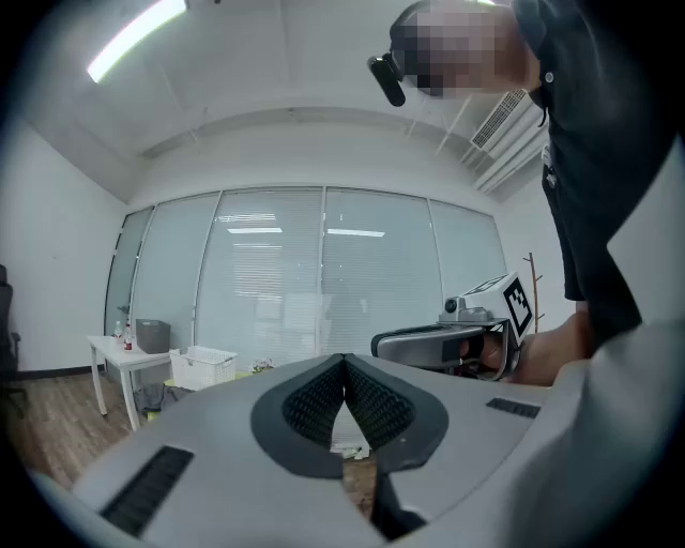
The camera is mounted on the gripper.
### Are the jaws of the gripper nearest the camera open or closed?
Closed at the tips

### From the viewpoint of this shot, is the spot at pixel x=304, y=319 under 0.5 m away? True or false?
False.

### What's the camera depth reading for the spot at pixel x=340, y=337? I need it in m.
1.146 m.

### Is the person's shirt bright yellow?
No, it's dark

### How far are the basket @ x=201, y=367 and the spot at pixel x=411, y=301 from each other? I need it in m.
1.444 m.

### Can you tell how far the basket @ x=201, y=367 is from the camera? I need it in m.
0.590 m.

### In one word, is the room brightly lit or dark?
Bright

